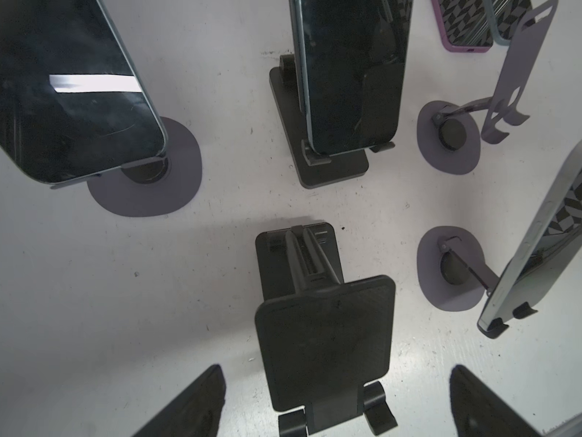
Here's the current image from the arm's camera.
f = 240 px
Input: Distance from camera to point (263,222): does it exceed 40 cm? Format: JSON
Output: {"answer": false}
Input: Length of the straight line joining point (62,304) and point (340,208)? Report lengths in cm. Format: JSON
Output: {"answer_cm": 22.7}
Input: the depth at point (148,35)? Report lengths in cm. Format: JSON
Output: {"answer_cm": 26.1}
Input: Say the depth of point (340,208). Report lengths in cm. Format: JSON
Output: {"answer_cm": 23.5}
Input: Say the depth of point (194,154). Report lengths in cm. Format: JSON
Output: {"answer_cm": 23.6}
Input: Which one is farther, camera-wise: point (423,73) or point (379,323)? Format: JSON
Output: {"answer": "point (423,73)"}
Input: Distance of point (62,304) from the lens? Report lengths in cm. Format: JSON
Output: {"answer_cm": 20.3}
